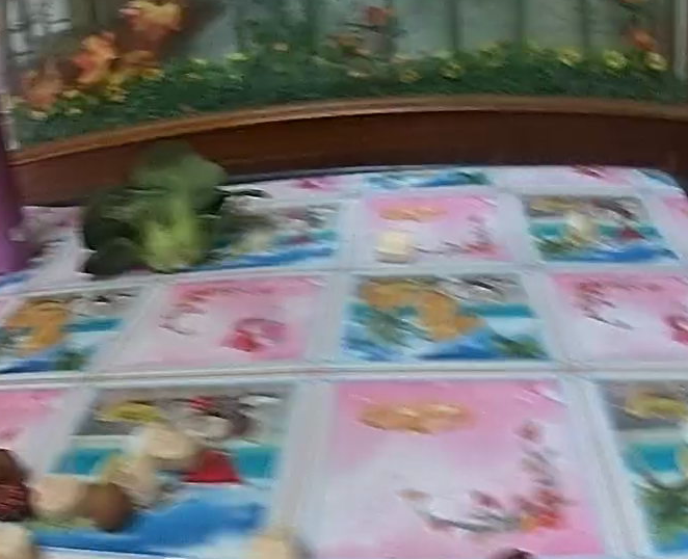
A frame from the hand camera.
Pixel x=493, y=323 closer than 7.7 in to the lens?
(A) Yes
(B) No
B
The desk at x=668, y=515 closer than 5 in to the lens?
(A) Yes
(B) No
B
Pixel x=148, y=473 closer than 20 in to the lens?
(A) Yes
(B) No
A
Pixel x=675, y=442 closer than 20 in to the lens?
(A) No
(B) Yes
B
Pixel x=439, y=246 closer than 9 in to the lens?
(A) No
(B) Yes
A
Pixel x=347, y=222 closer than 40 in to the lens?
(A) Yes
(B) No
A
